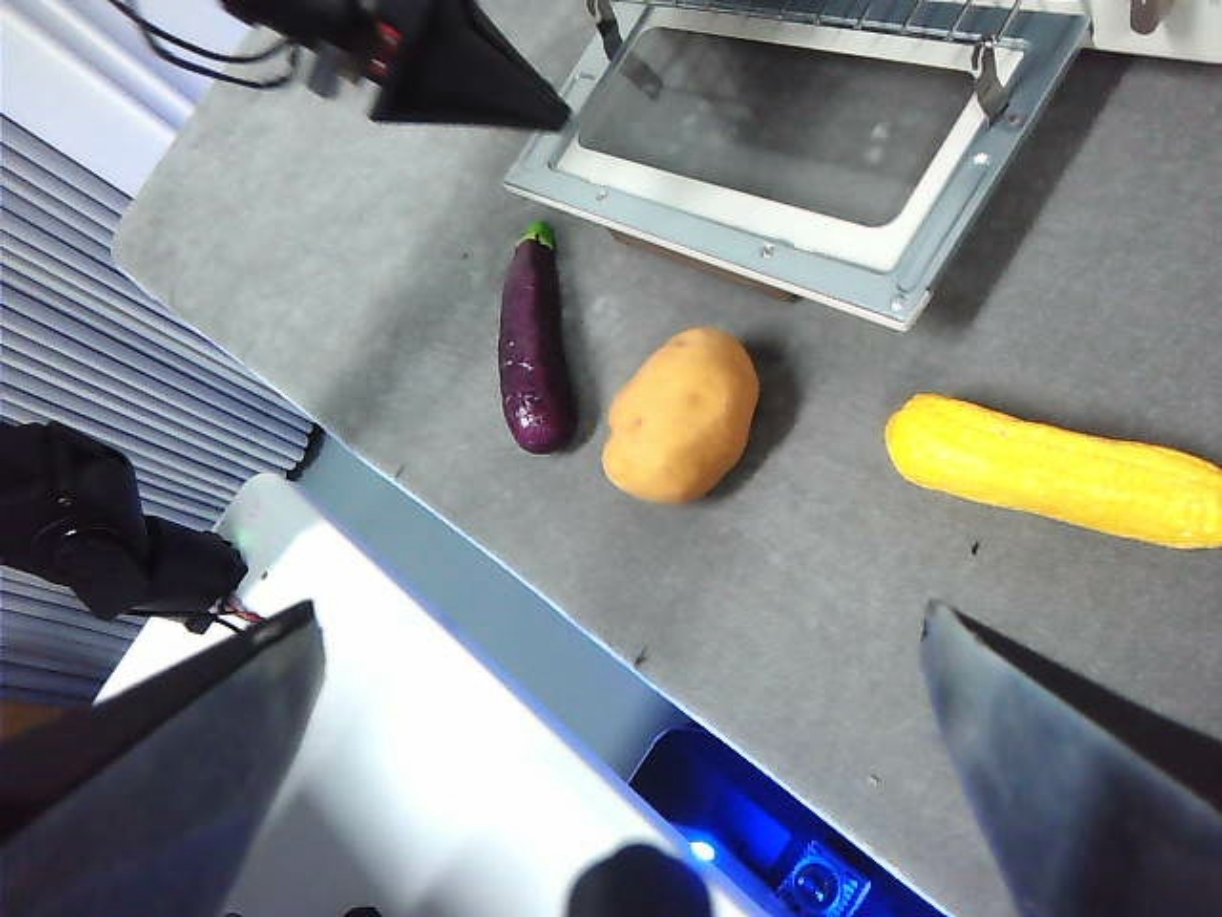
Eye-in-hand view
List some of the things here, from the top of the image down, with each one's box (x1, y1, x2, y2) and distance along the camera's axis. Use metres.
1. toaster oven: [506, 0, 1222, 331], 0.473 m
2. purple eggplant: [498, 222, 577, 453], 0.468 m
3. yellow zucchini: [886, 394, 1222, 548], 0.311 m

